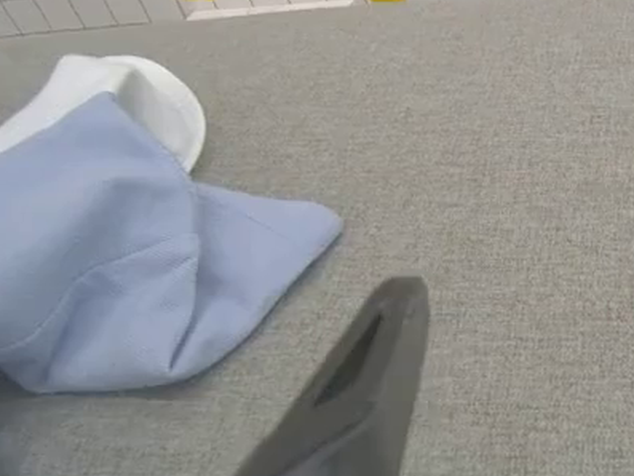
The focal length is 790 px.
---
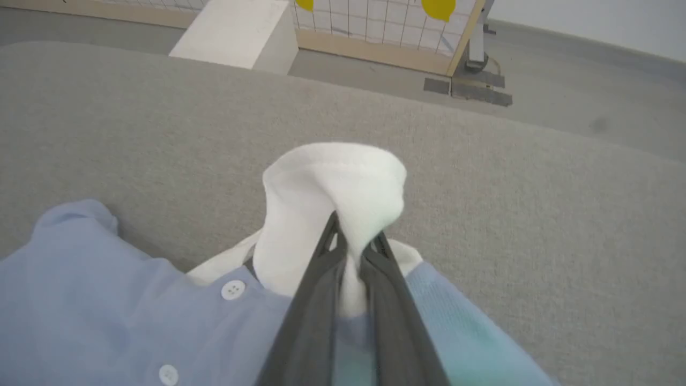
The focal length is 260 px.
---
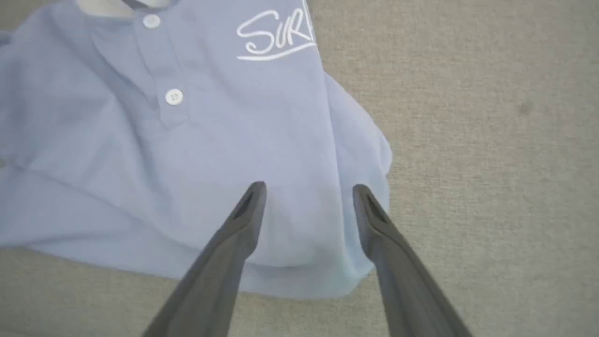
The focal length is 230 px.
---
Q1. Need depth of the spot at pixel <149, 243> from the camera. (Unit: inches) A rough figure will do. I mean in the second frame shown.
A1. 8

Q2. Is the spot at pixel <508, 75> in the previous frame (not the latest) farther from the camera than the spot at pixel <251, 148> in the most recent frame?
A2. Yes.

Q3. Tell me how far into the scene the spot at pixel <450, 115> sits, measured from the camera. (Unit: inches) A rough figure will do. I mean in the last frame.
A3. 6

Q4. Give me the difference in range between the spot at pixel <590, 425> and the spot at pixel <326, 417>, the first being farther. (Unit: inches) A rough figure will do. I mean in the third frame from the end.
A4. 4

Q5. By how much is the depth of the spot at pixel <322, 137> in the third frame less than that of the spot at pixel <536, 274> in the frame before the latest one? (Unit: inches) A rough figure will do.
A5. 3

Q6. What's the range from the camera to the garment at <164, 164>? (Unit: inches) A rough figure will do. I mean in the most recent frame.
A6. 6

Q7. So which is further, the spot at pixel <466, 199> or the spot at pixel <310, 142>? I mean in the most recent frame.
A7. spot at pixel <466, 199>

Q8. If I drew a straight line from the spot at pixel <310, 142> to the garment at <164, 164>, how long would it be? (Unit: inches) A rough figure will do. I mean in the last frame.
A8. 4

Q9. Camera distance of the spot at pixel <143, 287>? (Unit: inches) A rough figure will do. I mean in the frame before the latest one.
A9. 6

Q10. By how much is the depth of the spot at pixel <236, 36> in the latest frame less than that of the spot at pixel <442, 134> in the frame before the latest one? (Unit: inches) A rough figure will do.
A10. 5

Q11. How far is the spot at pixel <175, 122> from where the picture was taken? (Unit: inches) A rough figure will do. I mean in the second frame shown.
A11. 10

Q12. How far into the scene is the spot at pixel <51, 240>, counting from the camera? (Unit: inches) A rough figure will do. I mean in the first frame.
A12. 10

